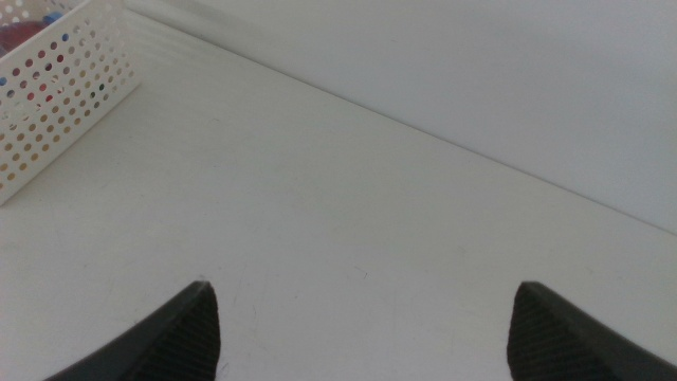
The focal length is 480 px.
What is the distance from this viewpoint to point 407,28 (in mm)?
512

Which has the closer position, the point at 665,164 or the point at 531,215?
the point at 665,164

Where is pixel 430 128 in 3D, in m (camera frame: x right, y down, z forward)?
(0.124, -0.081, 0.600)

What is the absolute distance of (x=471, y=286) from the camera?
0.481 meters

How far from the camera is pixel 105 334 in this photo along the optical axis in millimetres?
434

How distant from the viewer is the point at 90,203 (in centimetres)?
51.9

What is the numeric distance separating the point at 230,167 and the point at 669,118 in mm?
447

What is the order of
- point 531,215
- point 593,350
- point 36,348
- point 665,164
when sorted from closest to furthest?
point 593,350
point 36,348
point 665,164
point 531,215

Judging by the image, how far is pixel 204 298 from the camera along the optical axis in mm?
107

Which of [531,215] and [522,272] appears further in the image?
[531,215]

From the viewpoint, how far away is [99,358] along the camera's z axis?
3.21 inches

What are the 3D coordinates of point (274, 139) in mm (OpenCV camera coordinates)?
(-70, -67, 590)

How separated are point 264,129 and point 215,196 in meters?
0.116

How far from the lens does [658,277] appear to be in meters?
0.497

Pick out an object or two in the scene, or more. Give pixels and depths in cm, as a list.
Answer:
- basket [63, 74]: 51.4 cm

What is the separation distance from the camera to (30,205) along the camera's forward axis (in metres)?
0.513

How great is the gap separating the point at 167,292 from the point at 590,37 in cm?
45.4

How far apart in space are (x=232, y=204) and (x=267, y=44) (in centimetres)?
24.1
